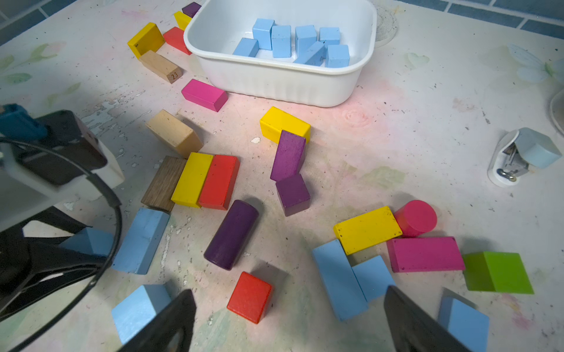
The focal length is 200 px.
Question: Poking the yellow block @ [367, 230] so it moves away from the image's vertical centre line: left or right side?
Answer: left

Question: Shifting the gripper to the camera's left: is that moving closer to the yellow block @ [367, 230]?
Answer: no

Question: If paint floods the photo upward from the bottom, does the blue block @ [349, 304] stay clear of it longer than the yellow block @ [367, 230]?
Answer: no

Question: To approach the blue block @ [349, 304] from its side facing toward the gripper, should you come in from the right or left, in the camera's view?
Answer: left

